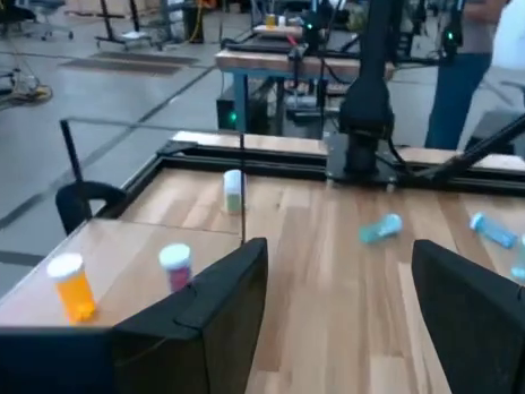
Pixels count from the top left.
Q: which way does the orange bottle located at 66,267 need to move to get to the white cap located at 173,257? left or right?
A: right
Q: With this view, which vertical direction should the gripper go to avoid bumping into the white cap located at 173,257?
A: up
